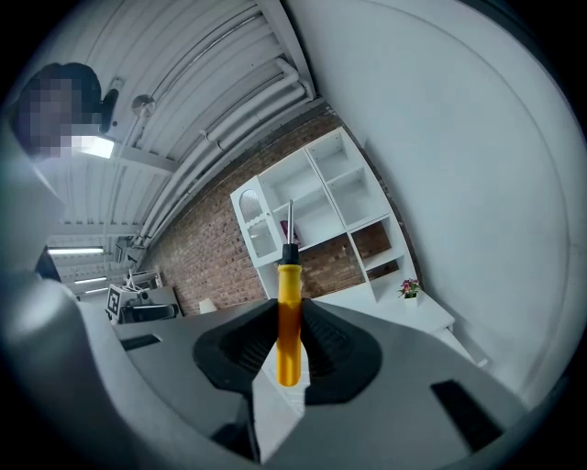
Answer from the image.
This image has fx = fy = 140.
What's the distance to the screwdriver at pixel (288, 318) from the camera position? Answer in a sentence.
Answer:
Measured from the camera, the screwdriver at pixel (288, 318) is 10.0 cm away.
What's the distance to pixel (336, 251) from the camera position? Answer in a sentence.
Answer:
Measured from the camera, pixel (336, 251) is 114.9 cm away.
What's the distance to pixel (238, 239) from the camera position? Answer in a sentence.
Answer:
Measured from the camera, pixel (238, 239) is 148.9 cm away.
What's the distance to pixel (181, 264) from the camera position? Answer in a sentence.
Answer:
Measured from the camera, pixel (181, 264) is 191.1 cm away.
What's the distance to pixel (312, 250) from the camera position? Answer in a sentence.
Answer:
Measured from the camera, pixel (312, 250) is 121.6 cm away.
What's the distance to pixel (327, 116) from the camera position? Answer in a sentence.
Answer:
Measured from the camera, pixel (327, 116) is 114.2 cm away.
